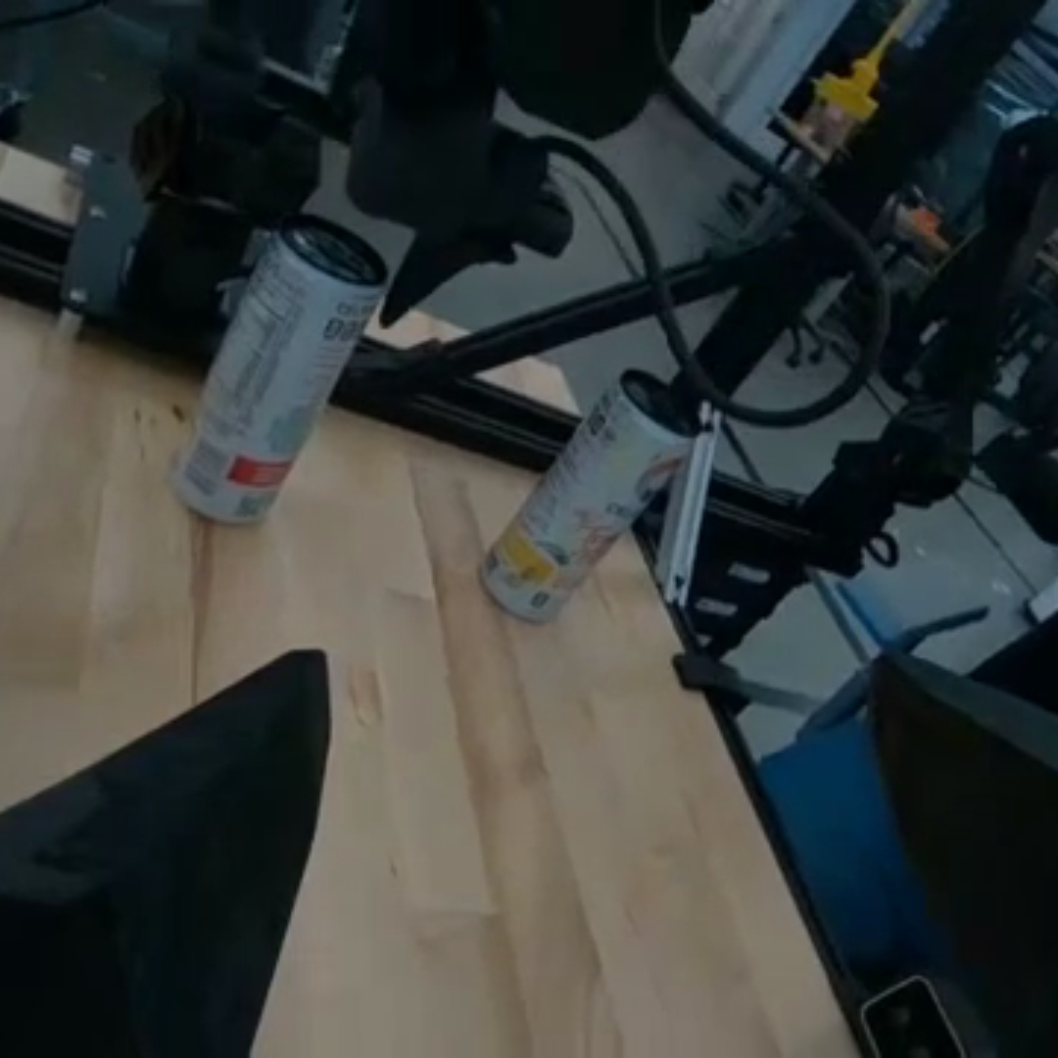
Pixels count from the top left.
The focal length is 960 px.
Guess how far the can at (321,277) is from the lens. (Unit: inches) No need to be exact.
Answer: 16 inches
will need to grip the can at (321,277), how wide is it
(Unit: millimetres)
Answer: 54 millimetres
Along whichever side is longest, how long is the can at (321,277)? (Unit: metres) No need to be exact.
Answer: 0.16 metres
